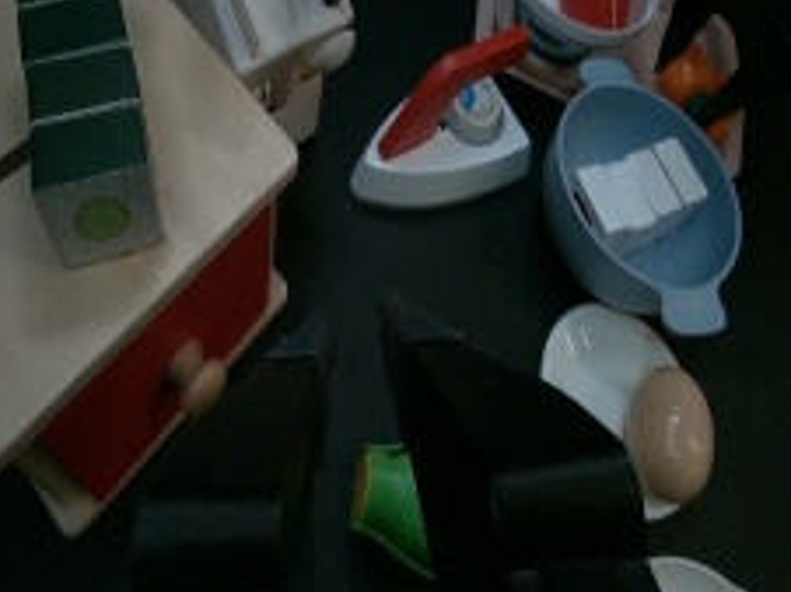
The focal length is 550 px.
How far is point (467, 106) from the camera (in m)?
0.381
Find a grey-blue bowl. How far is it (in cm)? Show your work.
Position in the image: (698, 257)
Opposite edges: (609, 301), (685, 116)
Apparent span = √((685 - 609)² + (301 - 116)²) = 200 px
Physical span ≈ 12.9 cm
Distance = focal length · physical span / apparent span = 550 · 12.9 / 200 = 35.5 cm
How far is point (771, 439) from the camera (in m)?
0.358
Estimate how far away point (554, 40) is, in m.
0.432
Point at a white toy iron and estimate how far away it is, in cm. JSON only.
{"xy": [453, 141], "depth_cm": 38.5}
